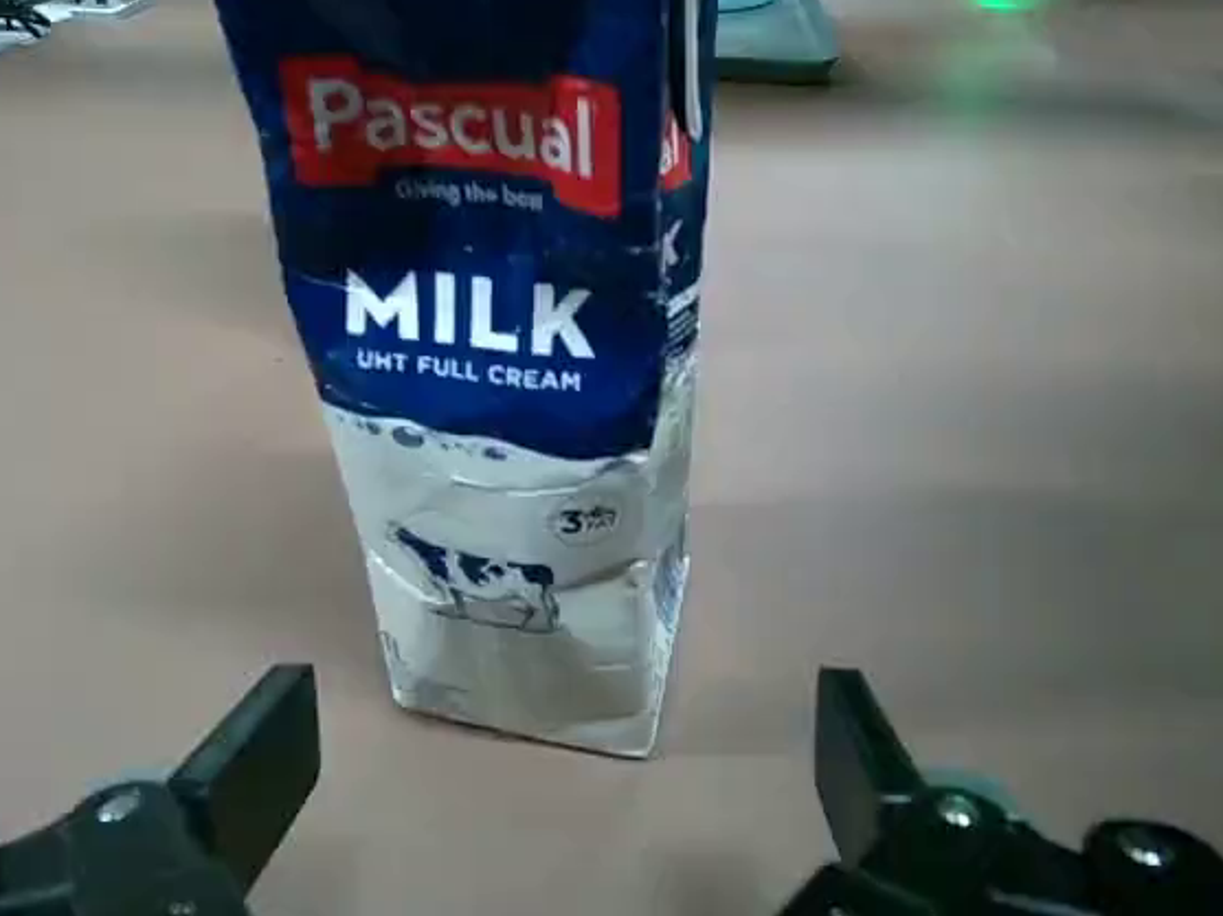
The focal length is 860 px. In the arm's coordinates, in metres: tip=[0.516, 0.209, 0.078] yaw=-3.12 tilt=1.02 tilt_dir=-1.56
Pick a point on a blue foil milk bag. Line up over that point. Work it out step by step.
Blue foil milk bag: at (473, 62)
Going straight down, the gripper lands at: (581, 865)
Gap right in the image ≈ -0.013 m
Gap up in the image ≈ 0.034 m
Image right, in the arm's axes = (cos(yaw), sin(yaw)) = (cos(-3.12), sin(-3.12)) = (-1.000, -0.022)
Image up, in the arm's axes = (-sin(yaw), cos(yaw)) = (0.022, -1.000)
Move = gap right × image right + gap up × image up = -0.013 × (-1.000, -0.022) + 0.034 × (0.022, -1.000) = (0.014, -0.034) m
New position = tip + move = (0.516, 0.209) + (0.014, -0.034) = (0.530, 0.175) m
Length of the move = √(0.014² + (-0.034)²) = 0.037 m
Already lined up (within 0.02 m)? 0.037 ≥ 0.02, so no
